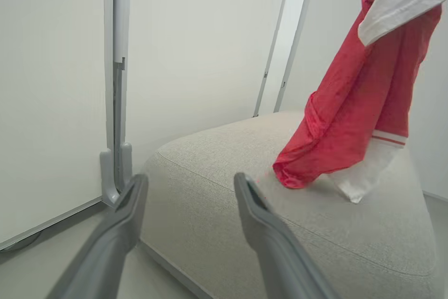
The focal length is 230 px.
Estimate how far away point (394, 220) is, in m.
0.343
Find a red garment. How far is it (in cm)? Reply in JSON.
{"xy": [358, 103], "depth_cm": 30.5}
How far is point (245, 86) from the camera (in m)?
1.271
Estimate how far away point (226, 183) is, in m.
0.409
